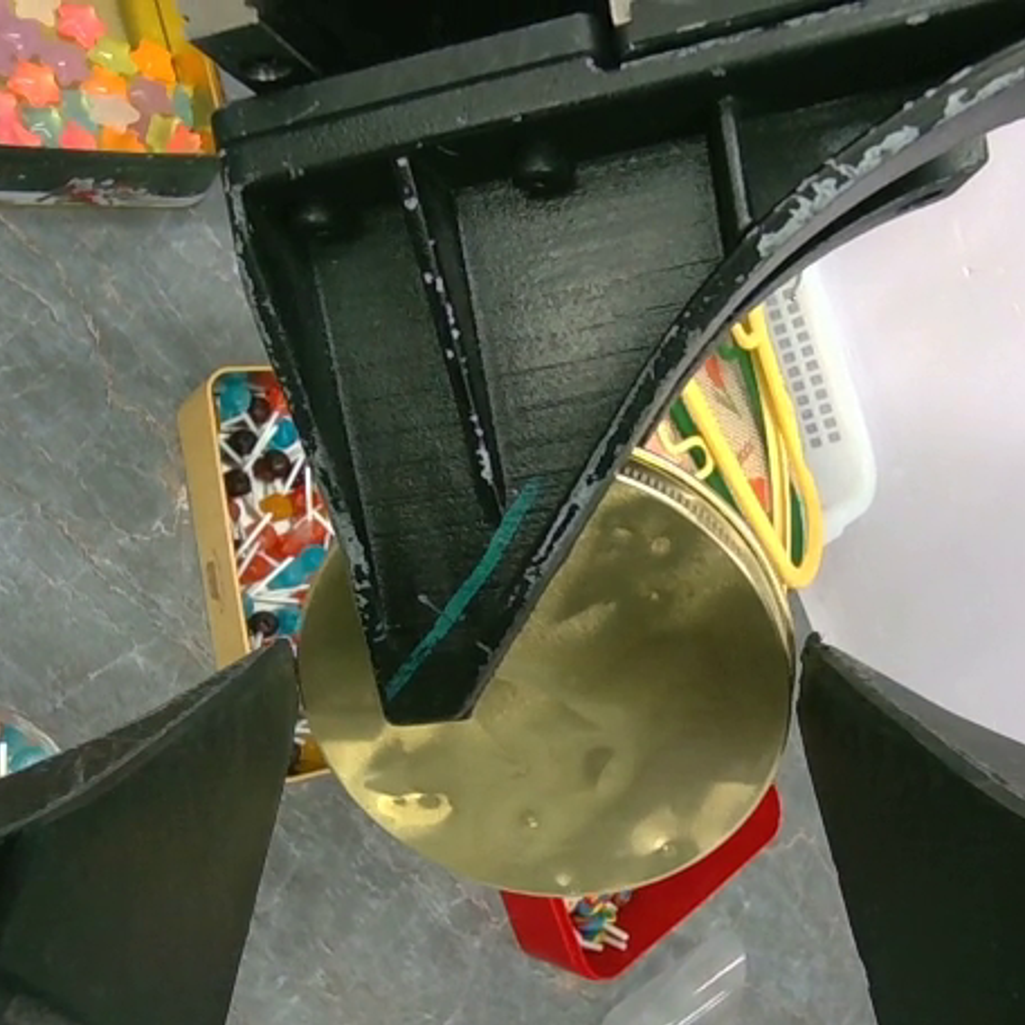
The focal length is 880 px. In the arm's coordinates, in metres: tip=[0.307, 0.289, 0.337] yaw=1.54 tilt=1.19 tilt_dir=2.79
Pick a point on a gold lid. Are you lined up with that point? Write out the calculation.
Gold lid: pixel (619, 747)
Going straight down, the gripper lands at: (546, 664)
Offset right in the image ≈ 0.007 m
Offset up in the image ≈ -0.014 m
Image right, in the arm's axes = (cos(yaw), sin(yaw)) = (cos(1.54), sin(1.54)) = (0.031, 1.000)
Image up, in the arm's axes = (-sin(yaw), cos(yaw)) = (-1.000, 0.031)
Move = offset right * image right + offset up * image up = 0.007 * (0.031, 1.000) + (-0.014) * (-1.000, 0.031) = (0.014, 0.007) m
Goal = tip + move = (0.307, 0.289) + (0.014, 0.007) = (0.321, 0.296) m
Distance to move = sqrt(0.014^2 + 0.007^2) = 0.016 m
Lined up (within 0.02 m)? 0.016 < 0.02, so yes
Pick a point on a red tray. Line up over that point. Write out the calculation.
Red tray: pixel (659, 909)
Going straight down, the gripper lands at: (546, 664)
Offset right in the image ≈ 0.297 m
Offset up in the image ≈ -0.115 m
Image right, in the arm's axes = (cos(yaw), sin(yaw)) = (cos(1.54), sin(1.54)) = (0.031, 1.000)
Image up, in the arm's axes = (-sin(yaw), cos(yaw)) = (-1.000, 0.031)
Move = offset right * image right + offset up * image up = 0.297 * (0.031, 1.000) + (-0.115) * (-1.000, 0.031) = (0.124, 0.293) m
Goal = tip + move = (0.307, 0.289) + (0.124, 0.293) = (0.431, 0.582) m
Distance to move = sqrt(0.124^2 + 0.293^2) = 0.318 m
Lined up already (within 0.02 m)? 0.318 >= 0.02, so no
